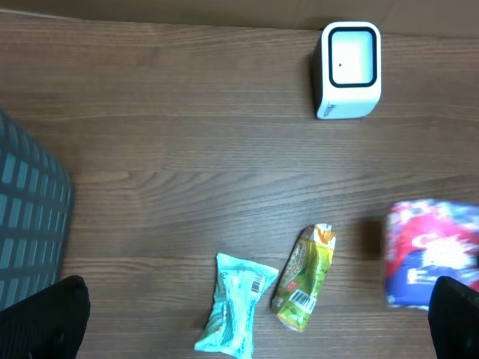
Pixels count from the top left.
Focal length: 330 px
If the gripper is at the image centre, which way, left or right, must it move in the image to get away from the white barcode scanner?
left
After a pan to centre the white barcode scanner that goes twice as far as needed, on which side of centre does the white barcode scanner end up, right or left?
left
